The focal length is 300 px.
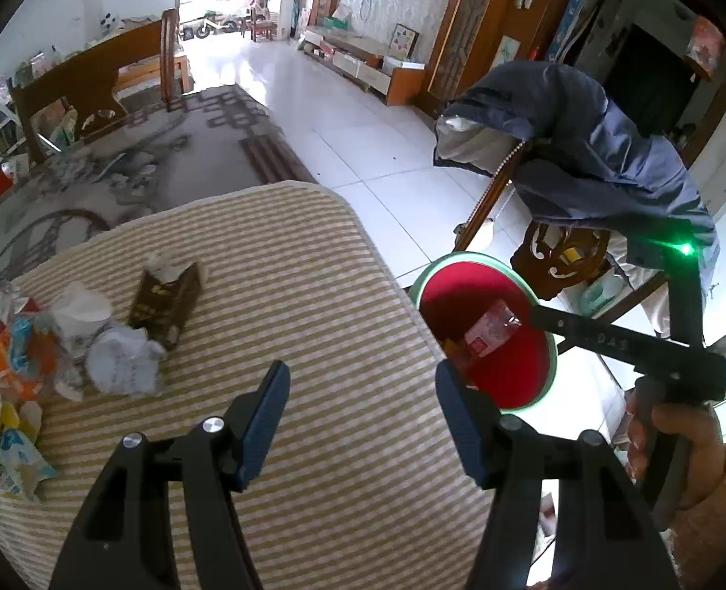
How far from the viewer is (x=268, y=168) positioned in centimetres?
33.3

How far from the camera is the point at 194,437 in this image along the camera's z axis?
6.6cm

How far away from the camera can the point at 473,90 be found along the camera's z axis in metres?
0.44

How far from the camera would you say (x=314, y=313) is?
0.805ft

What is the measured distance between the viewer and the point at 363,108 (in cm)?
200.3

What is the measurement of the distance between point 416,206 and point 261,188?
128.0cm

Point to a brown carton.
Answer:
[166,301]

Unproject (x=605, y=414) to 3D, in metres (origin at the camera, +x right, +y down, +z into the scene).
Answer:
(1.283, 0.642, 1.085)

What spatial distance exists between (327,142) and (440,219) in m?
0.86

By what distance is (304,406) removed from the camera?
8.09 inches

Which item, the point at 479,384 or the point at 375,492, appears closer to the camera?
the point at 375,492

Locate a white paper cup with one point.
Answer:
[82,311]

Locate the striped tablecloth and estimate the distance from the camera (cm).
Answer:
(318, 277), 26.3 cm

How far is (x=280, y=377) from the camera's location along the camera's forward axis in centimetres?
10.5

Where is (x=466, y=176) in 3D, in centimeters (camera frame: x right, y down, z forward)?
(67.7, -77.1, 175.2)

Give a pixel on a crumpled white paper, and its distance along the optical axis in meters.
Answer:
(125, 359), 0.145 meters

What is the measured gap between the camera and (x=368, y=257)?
0.933 feet

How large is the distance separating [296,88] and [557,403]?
2900 millimetres

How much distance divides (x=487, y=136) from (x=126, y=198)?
628mm

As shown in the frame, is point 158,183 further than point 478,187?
No

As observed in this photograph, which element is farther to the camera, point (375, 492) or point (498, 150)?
point (498, 150)

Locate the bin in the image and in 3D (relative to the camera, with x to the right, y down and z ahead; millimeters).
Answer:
(550, 373), at (263, 112, 346)

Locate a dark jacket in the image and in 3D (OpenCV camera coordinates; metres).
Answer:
(584,147), at (0.343, -0.227, 0.321)
